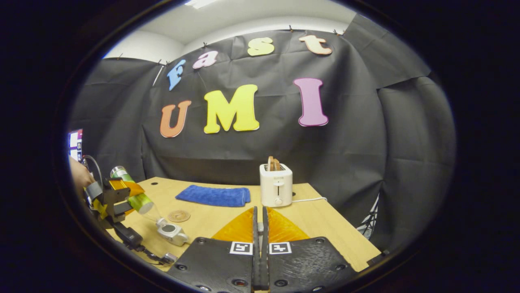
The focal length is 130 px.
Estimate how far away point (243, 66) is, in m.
0.644
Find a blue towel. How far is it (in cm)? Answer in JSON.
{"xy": [213, 196], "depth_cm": 57.9}
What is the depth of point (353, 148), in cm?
50.2
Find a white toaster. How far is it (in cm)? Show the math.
Location: (275, 179)
Edges: (260, 185), (292, 184)
Apparent size = √((292 − 260)² + (185 − 184)²) = 32 px
Real size ≈ 11.2 cm
Depth = focal length × real size / apparent size = 130 × 11.2 / 32 = 45.5 cm
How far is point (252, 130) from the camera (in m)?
0.667
